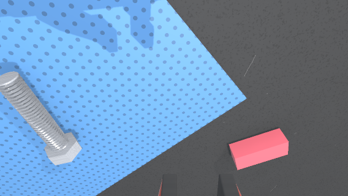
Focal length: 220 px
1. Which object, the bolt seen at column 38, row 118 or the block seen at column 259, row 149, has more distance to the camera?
block
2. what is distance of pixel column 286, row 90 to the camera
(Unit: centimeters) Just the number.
26.7
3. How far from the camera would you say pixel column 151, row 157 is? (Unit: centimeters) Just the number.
31.0
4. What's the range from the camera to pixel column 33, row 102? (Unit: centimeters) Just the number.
20.2
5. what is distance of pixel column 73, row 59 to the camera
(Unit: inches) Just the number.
7.9
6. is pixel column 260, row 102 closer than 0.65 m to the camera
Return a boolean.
True
